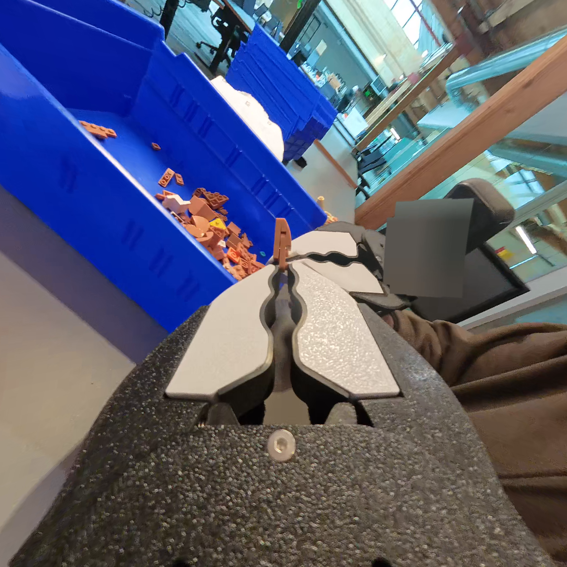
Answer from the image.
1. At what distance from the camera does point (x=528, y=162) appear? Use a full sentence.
The depth of point (x=528, y=162) is 345.8 centimetres.
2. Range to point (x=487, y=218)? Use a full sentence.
Measured from the camera, point (x=487, y=218) is 16.2 centimetres away.
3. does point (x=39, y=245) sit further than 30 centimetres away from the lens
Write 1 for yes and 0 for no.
0
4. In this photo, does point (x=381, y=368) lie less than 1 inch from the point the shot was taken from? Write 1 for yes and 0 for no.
0
